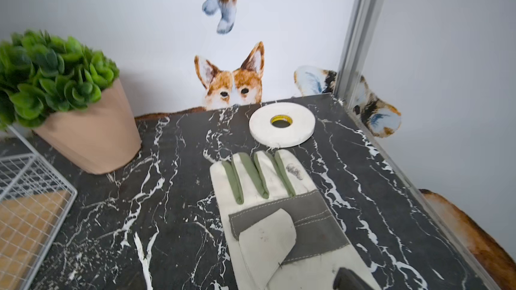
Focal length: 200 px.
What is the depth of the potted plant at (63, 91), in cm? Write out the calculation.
Actual size ≈ 12.4 cm
Edge pixels: (41, 137), (86, 46)
Apparent size = √((86 − 41)² + (137 − 46)²) = 102 px
Depth = focal length × actual size / apparent size = 200 × 12.4 / 102 = 24.3 cm
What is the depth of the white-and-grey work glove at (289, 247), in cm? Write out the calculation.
Actual size ≈ 13.3 cm
Edge pixels: (232, 264), (342, 232)
Apparent size = √((342 − 232)² + (264 − 232)²) = 115 px
Depth = focal length × actual size / apparent size = 200 × 13.3 / 115 = 23.1 cm
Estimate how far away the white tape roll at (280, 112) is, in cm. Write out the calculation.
Actual size ≈ 12.0 cm
Edge pixels: (249, 125), (314, 125)
Apparent size = 314 − 249 = 65 px
Depth = focal length × actual size / apparent size = 200 × 12.0 / 65 = 36.9 cm
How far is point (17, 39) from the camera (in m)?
0.239
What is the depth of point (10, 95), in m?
0.221
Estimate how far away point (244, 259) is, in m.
0.228
